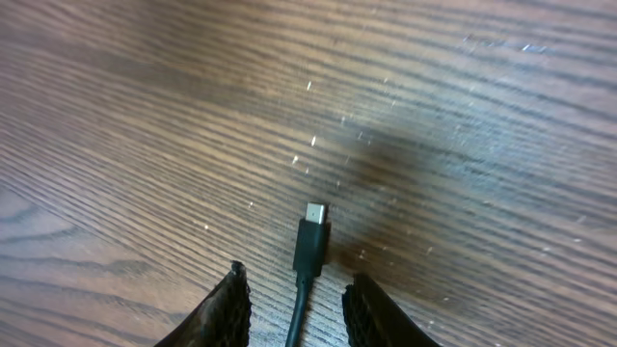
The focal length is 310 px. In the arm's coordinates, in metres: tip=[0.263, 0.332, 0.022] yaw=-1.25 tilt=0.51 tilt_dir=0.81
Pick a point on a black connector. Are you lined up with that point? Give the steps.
Black connector: pixel (310, 239)
Where the gripper would land: (323, 263)
Error right in the image ≈ -0.004 m
Error up in the image ≈ 0.009 m
Image right, in the arm's axes = (cos(yaw), sin(yaw)) = (cos(-1.25), sin(-1.25)) = (0.315, -0.949)
Image up, in the arm's axes = (-sin(yaw), cos(yaw)) = (0.949, 0.315)
Move = error right × image right + error up × image up = -0.004 × (0.315, -0.949) + 0.009 × (0.949, 0.315) = (0.007, 0.007) m
Target = tip + move = (0.263, 0.332) + (0.007, 0.007) = (0.270, 0.339) m
Length of the move = √(0.007² + 0.007²) = 0.010 m
Lined up (within 0.02 m)? 0.010 < 0.02, so yes
